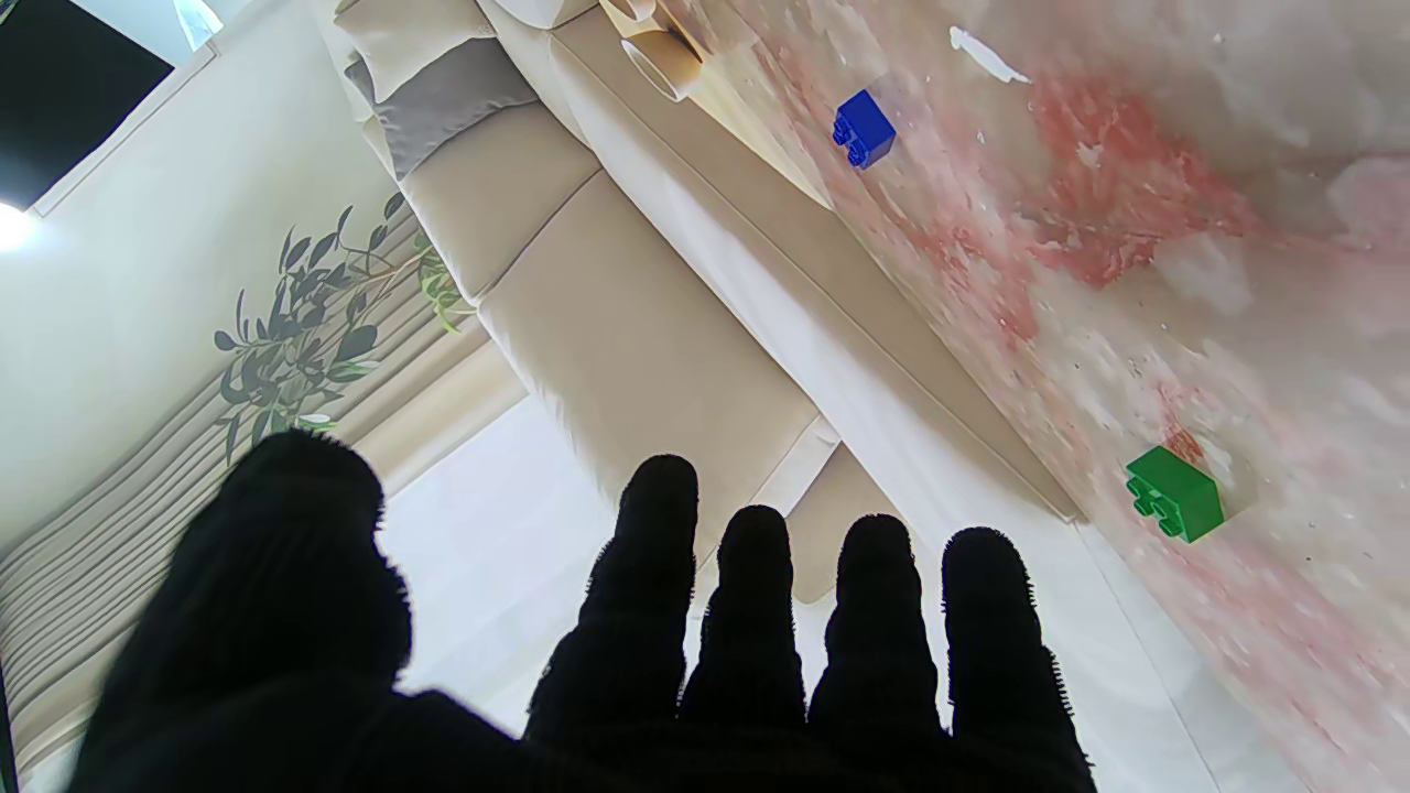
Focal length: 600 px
Would a 10mm slot accommodate the green brick at 1173,490 widthwise? Reply YES or NO. NO
Compute the depth of the green brick at 1173,490 in camera coordinates. Answer in mm. 279
the depth at the blue brick at 865,129? Answer in mm. 344
